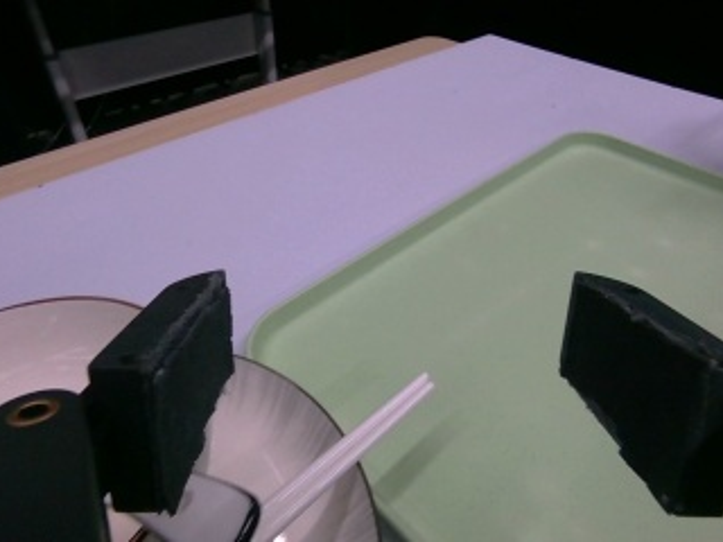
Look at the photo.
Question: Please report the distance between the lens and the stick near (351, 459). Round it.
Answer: ~18 centimetres

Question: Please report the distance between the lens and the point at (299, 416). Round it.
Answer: ~21 centimetres

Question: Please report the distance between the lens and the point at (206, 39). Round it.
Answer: ~171 centimetres

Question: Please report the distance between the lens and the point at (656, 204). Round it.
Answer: ~38 centimetres

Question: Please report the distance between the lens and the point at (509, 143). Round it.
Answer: ~45 centimetres

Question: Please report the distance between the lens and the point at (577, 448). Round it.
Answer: ~22 centimetres

